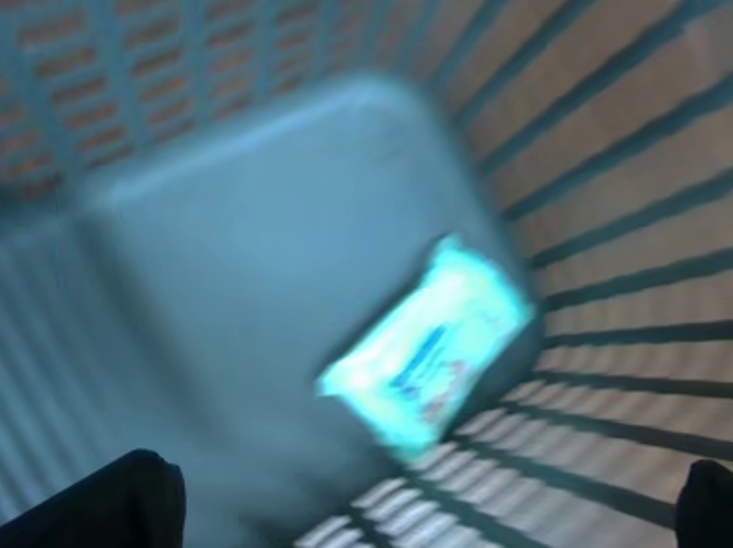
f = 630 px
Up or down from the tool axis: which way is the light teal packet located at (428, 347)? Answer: down
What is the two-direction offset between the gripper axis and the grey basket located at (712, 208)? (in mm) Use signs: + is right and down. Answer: 126, 25
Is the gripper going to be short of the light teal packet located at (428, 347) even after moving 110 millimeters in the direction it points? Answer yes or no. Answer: Yes.
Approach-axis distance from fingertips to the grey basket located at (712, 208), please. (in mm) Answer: 187
